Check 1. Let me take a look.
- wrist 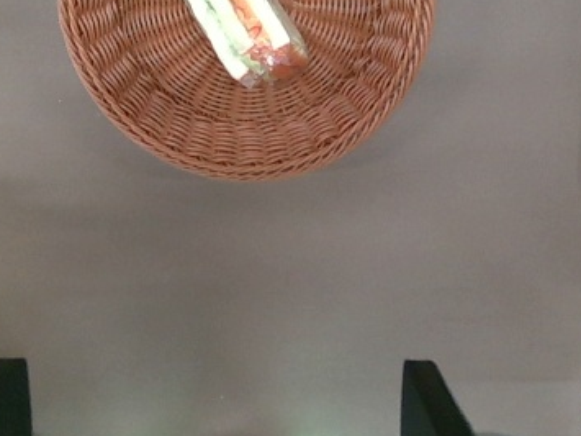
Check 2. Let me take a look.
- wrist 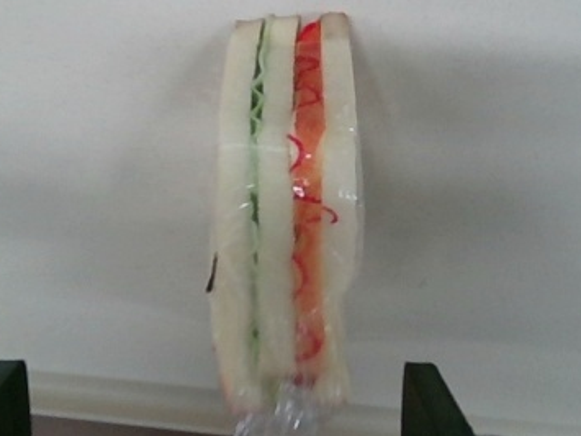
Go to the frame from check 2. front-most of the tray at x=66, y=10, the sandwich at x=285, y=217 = The sandwich
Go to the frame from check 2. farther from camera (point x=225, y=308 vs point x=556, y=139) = Point x=556, y=139
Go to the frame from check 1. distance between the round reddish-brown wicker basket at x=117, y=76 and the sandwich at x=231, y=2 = 13.7 cm
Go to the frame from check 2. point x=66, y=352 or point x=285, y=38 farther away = Point x=66, y=352
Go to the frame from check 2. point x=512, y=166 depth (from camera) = 27.9 cm
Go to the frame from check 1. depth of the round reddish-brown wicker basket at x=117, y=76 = 52.1 cm
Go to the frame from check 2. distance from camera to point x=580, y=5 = 25.0 cm
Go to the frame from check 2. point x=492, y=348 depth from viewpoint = 31.9 cm
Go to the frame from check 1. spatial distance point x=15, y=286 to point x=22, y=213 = 8.2 cm
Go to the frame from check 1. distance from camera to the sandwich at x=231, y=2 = 43.8 cm
